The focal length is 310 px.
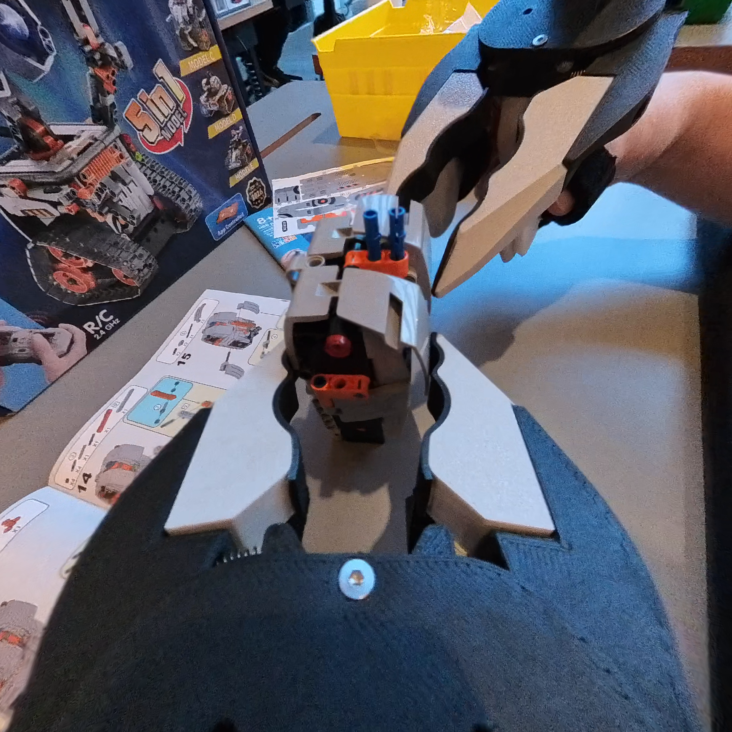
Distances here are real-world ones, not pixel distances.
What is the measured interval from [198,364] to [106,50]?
21.2cm

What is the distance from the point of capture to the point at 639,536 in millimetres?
147

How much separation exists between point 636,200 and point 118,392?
18.68 inches

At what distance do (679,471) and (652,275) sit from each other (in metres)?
0.16

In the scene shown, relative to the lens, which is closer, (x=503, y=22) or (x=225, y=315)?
(x=503, y=22)

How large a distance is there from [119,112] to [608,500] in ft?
1.29

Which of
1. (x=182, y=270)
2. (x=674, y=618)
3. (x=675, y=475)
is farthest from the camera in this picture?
(x=182, y=270)

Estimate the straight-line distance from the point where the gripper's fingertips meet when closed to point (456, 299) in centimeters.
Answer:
12.4

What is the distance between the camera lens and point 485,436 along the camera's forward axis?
0.08 meters

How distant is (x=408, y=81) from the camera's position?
0.35 meters

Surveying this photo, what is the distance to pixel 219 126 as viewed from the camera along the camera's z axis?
0.922ft

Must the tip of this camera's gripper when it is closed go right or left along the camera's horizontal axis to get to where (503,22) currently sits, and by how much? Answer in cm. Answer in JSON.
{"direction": "right", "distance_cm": 6.5}

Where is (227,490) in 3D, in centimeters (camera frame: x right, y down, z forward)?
(-3.1, 2.8, 6.8)

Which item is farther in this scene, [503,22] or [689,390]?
[689,390]

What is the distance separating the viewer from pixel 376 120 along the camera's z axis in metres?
0.41

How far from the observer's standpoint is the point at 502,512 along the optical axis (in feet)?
0.21

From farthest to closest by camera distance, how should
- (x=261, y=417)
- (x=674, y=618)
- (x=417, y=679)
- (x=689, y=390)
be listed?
(x=689, y=390) → (x=674, y=618) → (x=261, y=417) → (x=417, y=679)

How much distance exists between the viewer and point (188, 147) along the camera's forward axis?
26.4 centimetres

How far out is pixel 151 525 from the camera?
2.44 inches

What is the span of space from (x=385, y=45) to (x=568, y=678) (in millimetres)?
491

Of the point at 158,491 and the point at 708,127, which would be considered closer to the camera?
the point at 158,491

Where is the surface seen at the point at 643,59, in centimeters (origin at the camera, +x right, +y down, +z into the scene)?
(10.4, -11.5, 11.5)

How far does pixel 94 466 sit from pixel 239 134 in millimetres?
313

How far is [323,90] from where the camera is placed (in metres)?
0.58

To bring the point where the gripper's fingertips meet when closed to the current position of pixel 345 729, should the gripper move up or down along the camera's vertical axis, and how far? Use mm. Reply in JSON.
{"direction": "down", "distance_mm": 58}

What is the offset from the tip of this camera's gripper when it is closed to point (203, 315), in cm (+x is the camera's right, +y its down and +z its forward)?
(-14.1, -3.0, 11.5)

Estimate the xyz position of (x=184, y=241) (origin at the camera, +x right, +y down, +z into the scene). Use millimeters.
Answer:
(-174, -119, 294)
